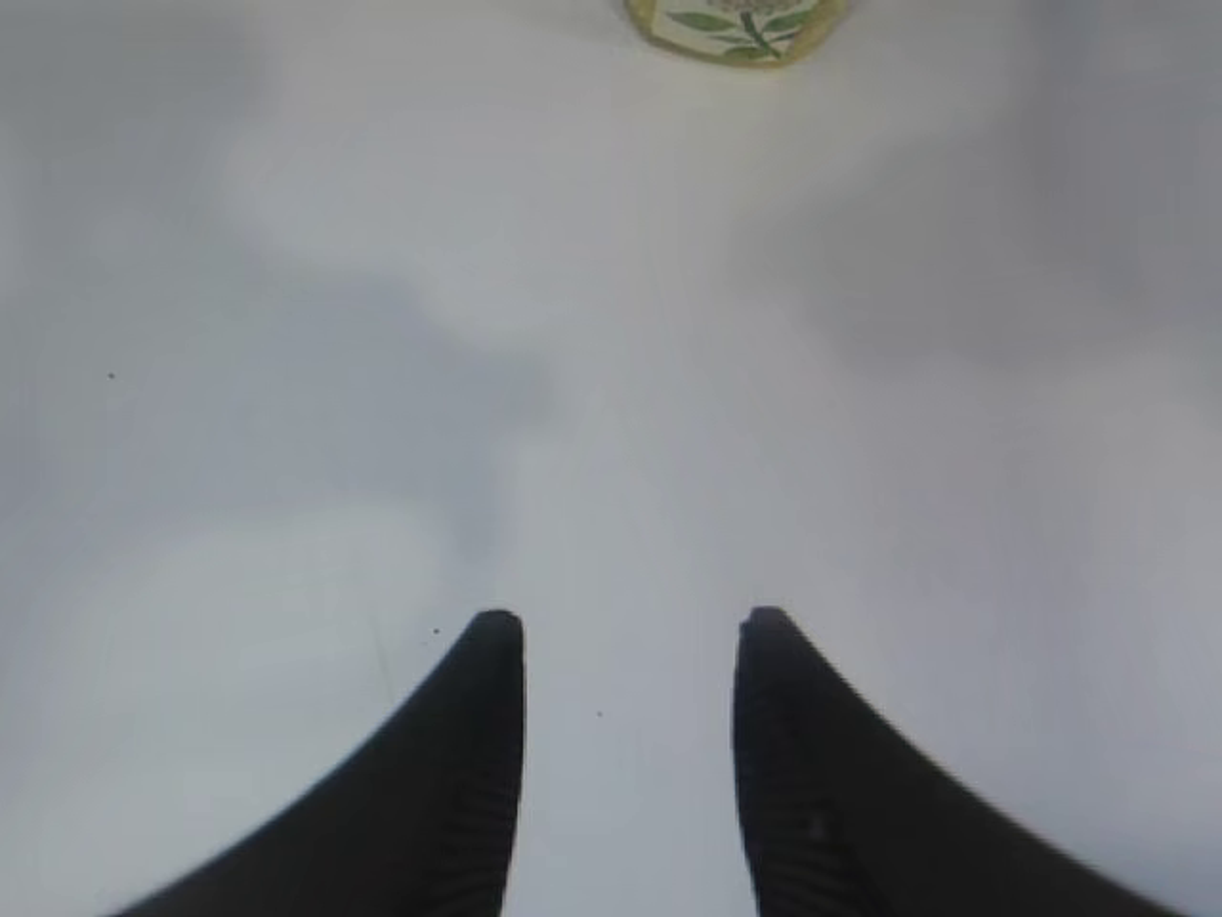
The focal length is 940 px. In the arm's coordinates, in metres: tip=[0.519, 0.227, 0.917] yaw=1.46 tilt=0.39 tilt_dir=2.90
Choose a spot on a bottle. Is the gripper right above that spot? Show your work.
Bottle: pixel (739, 33)
Where the gripper would land: (591, 544)
Error right in the image ≈ 0.037 m
Error up in the image ≈ 0.138 m
Image right, in the arm's axes = (cos(yaw), sin(yaw)) = (cos(1.46), sin(1.46)) = (0.111, 0.994)
Image up, in the arm's axes = (-sin(yaw), cos(yaw)) = (-0.994, 0.111)
Move = error right * image right + error up * image up = 0.037 * (0.111, 0.994) + 0.138 * (-0.994, 0.111) = (-0.133, 0.052) m
Goal = tip + move = (0.519, 0.227) + (-0.133, 0.052) = (0.386, 0.279) m
Length of the move = sqrt((-0.133)^2 + 0.052^2) = 0.143 m
Lined up (within 0.02 m)? 0.143 >= 0.02, so no
